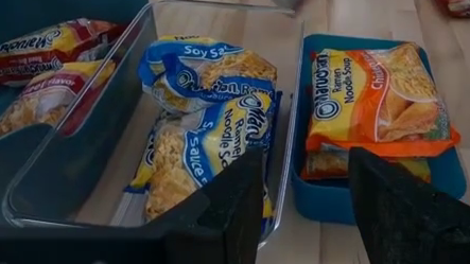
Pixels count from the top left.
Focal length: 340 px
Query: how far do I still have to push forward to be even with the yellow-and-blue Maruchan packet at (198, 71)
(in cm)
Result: 19.1 cm
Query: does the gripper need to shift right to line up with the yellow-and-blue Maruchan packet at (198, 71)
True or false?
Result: false
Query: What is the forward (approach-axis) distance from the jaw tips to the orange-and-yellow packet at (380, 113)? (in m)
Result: 0.163 m
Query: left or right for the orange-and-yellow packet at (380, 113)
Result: right
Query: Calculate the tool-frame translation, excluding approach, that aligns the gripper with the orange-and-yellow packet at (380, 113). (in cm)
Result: 7.0 cm right, 4.5 cm down
